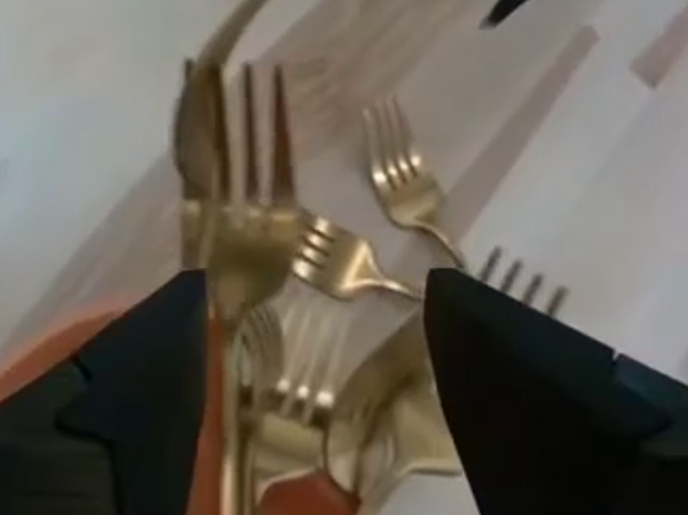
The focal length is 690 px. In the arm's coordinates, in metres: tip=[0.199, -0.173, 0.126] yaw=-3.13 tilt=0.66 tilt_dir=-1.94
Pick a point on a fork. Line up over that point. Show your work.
Fork: at (407, 188)
Spot straight below the gripper: (177, 333)
Gap right in the image ≈ 0.090 m
Gap up in the image ≈ 0.056 m
Image right, in the arm's axes = (cos(yaw), sin(yaw)) = (cos(-3.13), sin(-3.13)) = (-1.000, -0.012)
Image up, in the arm's axes = (-sin(yaw), cos(yaw)) = (0.012, -1.000)
Move = gap right × image right + gap up × image up = 0.090 × (-1.000, -0.012) + 0.056 × (0.012, -1.000) = (-0.089, -0.057) m
New position = tip + move = (0.199, -0.173) + (-0.089, -0.057) = (0.110, -0.230) m
Length of the move = √((-0.089)² + (-0.057)²) = 0.106 m
Lined up to begin with (within 0.02 m)? 0.106 ≥ 0.02, so no
